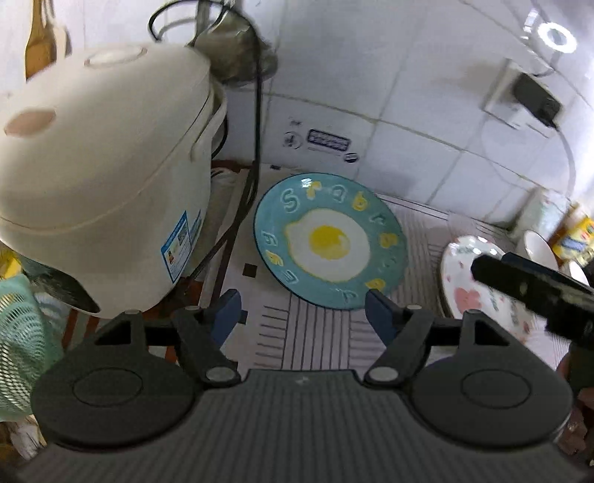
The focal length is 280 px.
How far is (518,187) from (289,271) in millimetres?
459

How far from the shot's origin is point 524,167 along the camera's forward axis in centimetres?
36.7

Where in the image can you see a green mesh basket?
(19, 342)

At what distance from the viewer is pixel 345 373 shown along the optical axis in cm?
6.1

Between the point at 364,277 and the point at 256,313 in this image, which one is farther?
the point at 364,277

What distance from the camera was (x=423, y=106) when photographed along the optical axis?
334 mm

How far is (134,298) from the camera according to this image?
0.219 m

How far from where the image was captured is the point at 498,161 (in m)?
0.373

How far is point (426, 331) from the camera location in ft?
0.259

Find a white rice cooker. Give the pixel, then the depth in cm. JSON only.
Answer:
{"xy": [100, 193], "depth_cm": 13.2}

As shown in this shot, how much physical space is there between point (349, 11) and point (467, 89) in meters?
0.192

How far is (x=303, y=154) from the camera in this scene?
0.429 m

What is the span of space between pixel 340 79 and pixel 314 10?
10.2 cm

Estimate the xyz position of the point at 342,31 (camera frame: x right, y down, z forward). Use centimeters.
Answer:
(5.4, -24.8, 27.0)

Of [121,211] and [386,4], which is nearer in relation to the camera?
[121,211]

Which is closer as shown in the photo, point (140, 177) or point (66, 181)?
point (66, 181)

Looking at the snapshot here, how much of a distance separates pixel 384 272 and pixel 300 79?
0.910ft

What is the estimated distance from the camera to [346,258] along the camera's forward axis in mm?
353

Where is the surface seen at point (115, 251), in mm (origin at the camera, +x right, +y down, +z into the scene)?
(-130, 13, 166)
